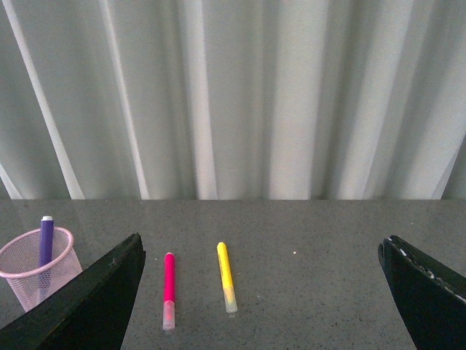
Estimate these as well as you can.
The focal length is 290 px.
fingertips to the pink pen @ column 169, row 292 = 36.6 cm
